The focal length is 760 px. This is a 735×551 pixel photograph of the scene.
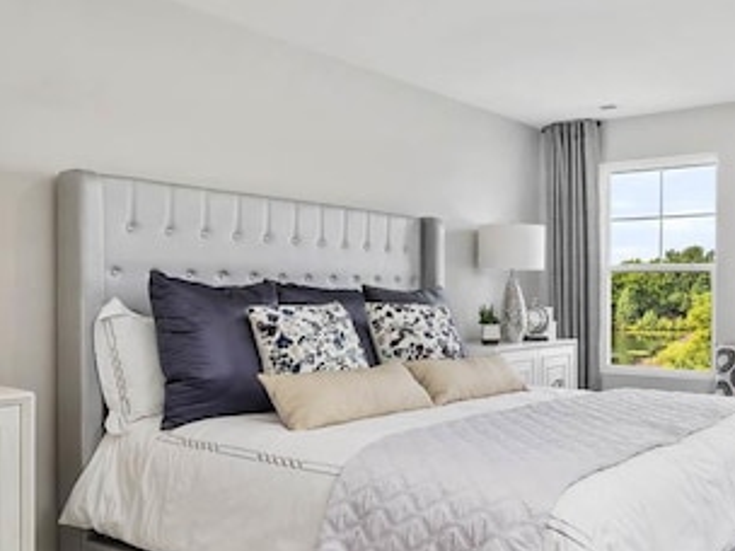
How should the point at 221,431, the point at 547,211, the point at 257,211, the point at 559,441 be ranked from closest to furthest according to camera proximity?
the point at 559,441 → the point at 221,431 → the point at 257,211 → the point at 547,211

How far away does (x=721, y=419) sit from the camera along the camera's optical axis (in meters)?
2.56

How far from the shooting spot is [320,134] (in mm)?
4086

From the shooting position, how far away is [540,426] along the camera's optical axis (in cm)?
241

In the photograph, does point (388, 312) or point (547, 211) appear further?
point (547, 211)

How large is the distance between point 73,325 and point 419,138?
2.36m

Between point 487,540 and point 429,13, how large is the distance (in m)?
2.45

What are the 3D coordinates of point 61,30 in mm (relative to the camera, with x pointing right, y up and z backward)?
(-1130, 930, -3179)

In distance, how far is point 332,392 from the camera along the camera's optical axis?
2660 mm

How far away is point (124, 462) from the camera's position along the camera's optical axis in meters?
2.78

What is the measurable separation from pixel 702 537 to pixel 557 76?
2923 millimetres

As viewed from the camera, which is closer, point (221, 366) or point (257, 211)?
point (221, 366)

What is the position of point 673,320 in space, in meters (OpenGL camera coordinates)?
(2.13, -0.31, -5.00)

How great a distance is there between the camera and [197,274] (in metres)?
3.39

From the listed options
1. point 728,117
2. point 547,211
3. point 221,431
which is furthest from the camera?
point 547,211

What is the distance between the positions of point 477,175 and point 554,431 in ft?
9.71

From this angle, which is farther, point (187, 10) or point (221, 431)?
point (187, 10)

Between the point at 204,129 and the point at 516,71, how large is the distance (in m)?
1.71

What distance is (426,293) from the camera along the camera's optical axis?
4012 mm

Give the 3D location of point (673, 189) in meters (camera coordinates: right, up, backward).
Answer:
(2.14, 0.60, -5.03)

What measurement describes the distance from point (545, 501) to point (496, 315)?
11.0ft

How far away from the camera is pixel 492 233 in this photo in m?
4.83

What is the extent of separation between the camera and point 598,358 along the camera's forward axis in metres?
5.25
